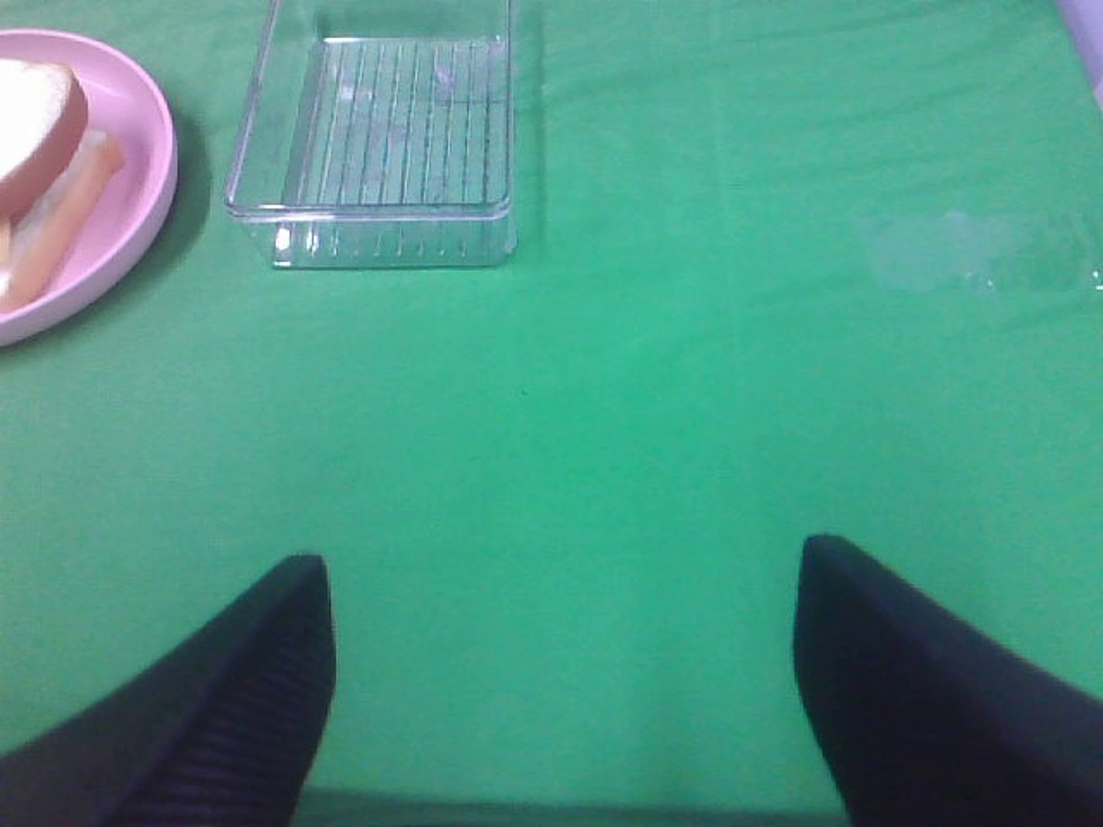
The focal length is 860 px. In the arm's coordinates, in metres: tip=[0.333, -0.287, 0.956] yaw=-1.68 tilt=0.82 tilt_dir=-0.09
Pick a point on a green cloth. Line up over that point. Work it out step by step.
Green cloth: at (795, 305)
Spot straight below the gripper: (551, 731)
Offset right in the picture ≈ 0.121 m
Offset up in the picture ≈ 0.193 m
Picture right, in the arm's axes = (cos(yaw), sin(yaw)) = (cos(-1.68), sin(-1.68)) = (-0.109, -0.994)
Picture up, in the arm's axes = (-sin(yaw), cos(yaw)) = (0.994, -0.109)
Move = offset right · picture right + offset up · picture up = 0.121 · (-0.109, -0.994) + 0.193 · (0.994, -0.109) = (0.179, -0.141) m
Target = tip + move = (0.333, -0.287) + (0.179, -0.141) = (0.512, -0.428) m
Distance to move = √(0.179² + (-0.141)²) = 0.228 m
Lined up before moving (within 0.02 m)? 0.228 ≥ 0.02, so no
